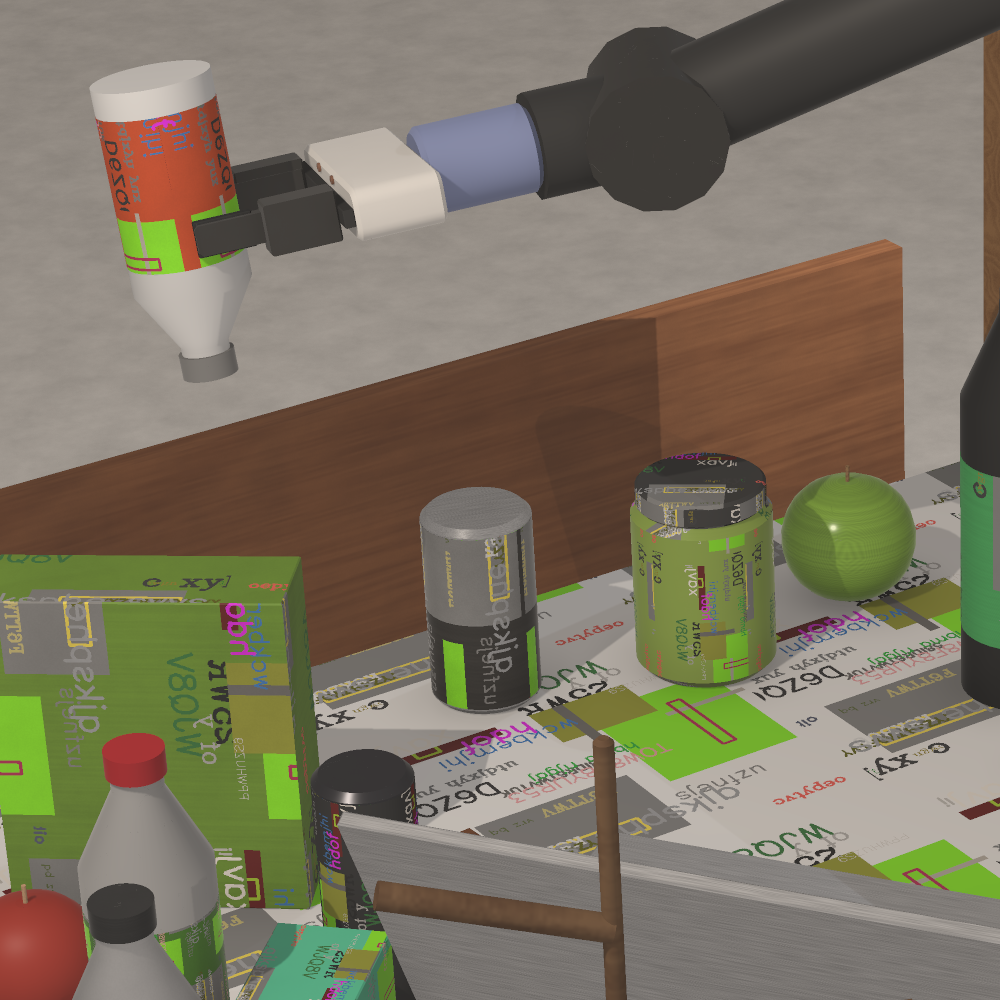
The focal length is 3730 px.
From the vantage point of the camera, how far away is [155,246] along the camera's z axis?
194.3cm

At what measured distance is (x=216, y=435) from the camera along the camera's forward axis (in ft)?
7.740

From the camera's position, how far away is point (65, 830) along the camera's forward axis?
2.028 metres

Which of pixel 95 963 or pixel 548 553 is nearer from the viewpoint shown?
pixel 95 963

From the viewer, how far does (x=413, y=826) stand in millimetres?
1725

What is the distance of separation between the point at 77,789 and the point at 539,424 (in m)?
0.564

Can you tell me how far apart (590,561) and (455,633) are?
0.355 metres

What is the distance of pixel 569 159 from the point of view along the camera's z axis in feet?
6.502

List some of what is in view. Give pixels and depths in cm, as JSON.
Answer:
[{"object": "box", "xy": [170, 680], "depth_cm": 197.8}]

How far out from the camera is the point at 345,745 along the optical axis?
219.4cm

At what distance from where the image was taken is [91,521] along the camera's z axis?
7.623 ft

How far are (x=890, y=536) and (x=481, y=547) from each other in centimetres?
27.5

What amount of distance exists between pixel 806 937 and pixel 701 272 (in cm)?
285.8

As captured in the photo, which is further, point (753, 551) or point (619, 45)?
point (753, 551)

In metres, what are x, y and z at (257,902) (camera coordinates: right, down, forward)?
(-0.132, 0.219, 2.032)

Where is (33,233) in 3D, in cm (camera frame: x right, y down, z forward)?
(-59.1, -33.7, 472.8)

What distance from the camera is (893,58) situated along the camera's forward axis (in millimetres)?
1938

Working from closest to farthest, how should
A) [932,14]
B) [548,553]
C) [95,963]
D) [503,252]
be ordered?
[95,963] < [932,14] < [548,553] < [503,252]
